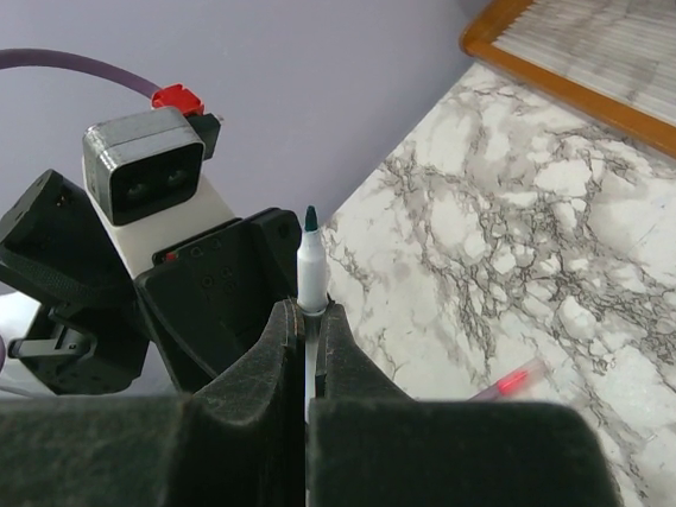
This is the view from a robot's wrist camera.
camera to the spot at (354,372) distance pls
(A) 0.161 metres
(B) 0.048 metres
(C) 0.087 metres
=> (C) 0.087 metres
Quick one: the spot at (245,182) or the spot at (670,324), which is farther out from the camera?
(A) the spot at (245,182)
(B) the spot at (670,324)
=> (A) the spot at (245,182)
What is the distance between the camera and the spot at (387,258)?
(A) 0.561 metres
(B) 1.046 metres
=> (A) 0.561 metres
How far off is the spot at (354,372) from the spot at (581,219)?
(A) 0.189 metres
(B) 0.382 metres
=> (B) 0.382 metres
